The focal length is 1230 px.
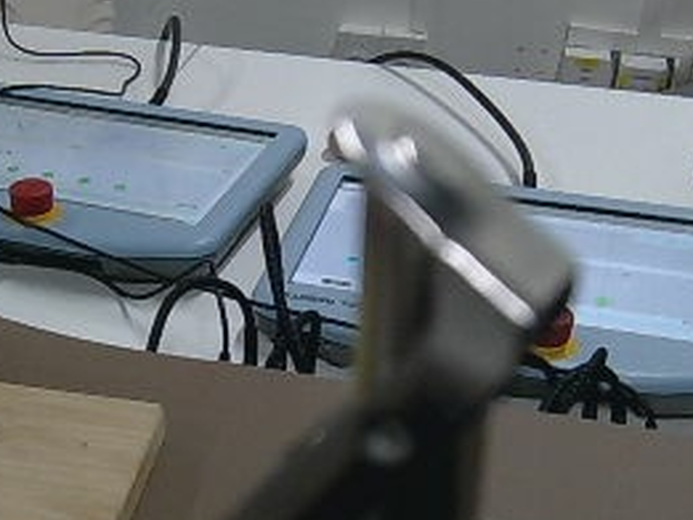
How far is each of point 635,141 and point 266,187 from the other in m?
0.357

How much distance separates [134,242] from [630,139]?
474 millimetres

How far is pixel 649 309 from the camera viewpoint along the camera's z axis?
0.743 meters

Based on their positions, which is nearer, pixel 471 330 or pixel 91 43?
pixel 471 330

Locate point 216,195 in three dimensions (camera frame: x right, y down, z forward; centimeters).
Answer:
(-8.9, -4.4, 83.8)

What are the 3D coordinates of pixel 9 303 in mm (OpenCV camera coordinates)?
(-208, 27, 744)

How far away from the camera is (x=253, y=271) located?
31.06 inches

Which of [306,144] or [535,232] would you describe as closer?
[535,232]

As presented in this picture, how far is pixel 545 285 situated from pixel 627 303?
0.627 meters

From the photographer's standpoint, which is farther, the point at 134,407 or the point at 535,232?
the point at 134,407

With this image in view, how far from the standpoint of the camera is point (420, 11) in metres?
2.418

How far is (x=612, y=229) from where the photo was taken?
0.831 meters

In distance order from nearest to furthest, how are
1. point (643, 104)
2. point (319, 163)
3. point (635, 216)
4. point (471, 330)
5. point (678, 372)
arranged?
point (471, 330), point (678, 372), point (635, 216), point (319, 163), point (643, 104)

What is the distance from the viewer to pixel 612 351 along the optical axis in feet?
2.276

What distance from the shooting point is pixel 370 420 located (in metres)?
0.145

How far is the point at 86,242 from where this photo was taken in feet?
2.514

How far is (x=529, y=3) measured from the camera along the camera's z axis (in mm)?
2385

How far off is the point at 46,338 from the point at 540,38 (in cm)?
200.3

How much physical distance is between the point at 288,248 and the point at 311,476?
63.7 cm

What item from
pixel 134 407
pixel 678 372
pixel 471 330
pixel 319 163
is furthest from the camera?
pixel 319 163

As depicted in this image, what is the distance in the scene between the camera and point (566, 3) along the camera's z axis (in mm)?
2375

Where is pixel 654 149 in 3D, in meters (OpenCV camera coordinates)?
(0.251, -0.089, 1.033)

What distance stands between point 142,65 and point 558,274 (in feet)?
3.422
